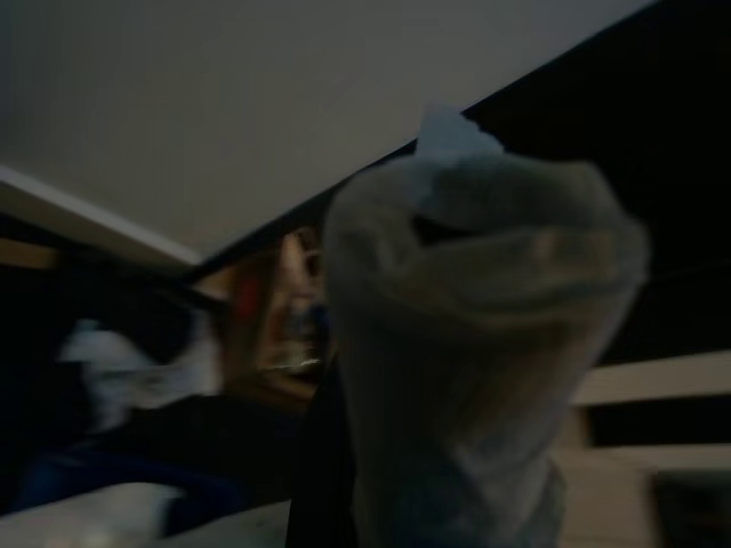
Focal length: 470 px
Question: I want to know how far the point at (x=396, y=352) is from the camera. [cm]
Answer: It's roughly 7.7 centimeters from the lens.

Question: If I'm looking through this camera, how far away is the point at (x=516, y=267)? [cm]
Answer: 7.4 centimeters.

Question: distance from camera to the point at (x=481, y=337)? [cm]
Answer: That's 7.0 centimeters.

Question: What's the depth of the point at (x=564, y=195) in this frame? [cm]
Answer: 7.7 centimeters from the camera.

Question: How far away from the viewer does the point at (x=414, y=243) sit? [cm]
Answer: Depth: 7.9 centimeters.

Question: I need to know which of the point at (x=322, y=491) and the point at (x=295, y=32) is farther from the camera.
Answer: It's the point at (x=295, y=32).

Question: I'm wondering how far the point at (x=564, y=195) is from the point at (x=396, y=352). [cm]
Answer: Close to 3.8 centimeters.

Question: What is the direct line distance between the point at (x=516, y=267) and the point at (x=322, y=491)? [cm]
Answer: roughly 7.1 centimeters

